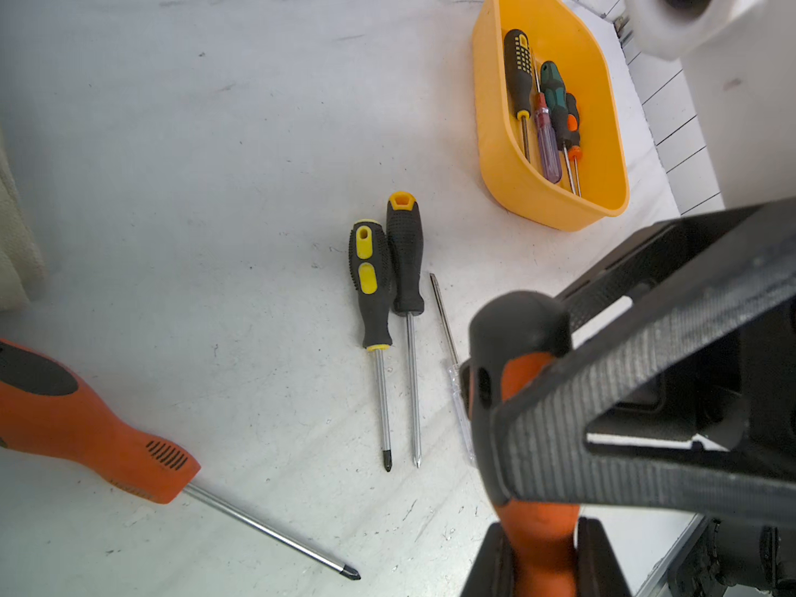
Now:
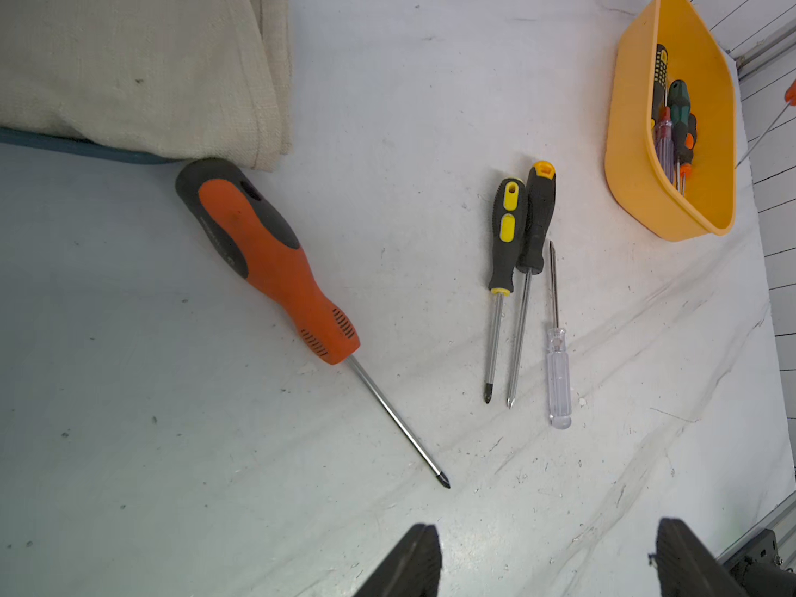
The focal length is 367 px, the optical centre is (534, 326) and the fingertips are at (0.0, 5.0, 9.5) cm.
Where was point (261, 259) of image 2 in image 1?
[19, 422]
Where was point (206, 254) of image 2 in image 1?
out of view
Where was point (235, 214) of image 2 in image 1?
out of view
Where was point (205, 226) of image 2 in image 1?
out of view
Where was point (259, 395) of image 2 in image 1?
[76, 569]
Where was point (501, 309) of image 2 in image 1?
[385, 365]
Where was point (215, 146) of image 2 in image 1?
out of view
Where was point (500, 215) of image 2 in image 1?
[357, 266]
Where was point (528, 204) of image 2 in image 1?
[389, 244]
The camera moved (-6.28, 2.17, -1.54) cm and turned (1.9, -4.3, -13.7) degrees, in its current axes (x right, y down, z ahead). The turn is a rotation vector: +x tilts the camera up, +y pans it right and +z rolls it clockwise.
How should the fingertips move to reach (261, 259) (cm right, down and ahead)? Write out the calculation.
Same point in image 1: (19, 422)
Lens distortion: small
With the camera's turn undone = (19, 422) rotated by (-1.9, 4.3, 13.7) degrees = (83, 314)
Shift in x = 83 - 261 = -178 px
Pixels from centre = 83 - 534 = -451 px
Depth = (focal length * move right - pixels from centre * move ahead) / shift = (367 * (-6.28) - (-451) * (-1.54)) / (-178) = (-2304.76 - 694.54) / (-178) = -2999.3 / (-178) = 16.9 cm
Right of the camera: about -12.6 cm
Down from the camera: about -2.9 cm
From the fingertips = (right, down, depth) - fingertips = (-12.6, -2.9, 16.9) - (0.0, 5.0, 9.5) = (-12.6, -7.9, 7.4) cm
Is that point where the fingertips would close? no
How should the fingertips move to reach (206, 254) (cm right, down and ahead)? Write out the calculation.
Same point in image 1: out of view, so can't triangulate
Depth by eye: about 17.4 cm
Right of the camera: about -15.7 cm
Down from the camera: about -3.2 cm
From the fingertips = (right, down, depth) - fingertips = (-15.7, -3.2, 17.4) - (0.0, 5.0, 9.5) = (-15.7, -8.2, 7.9) cm
Is that point where the fingertips would close? no
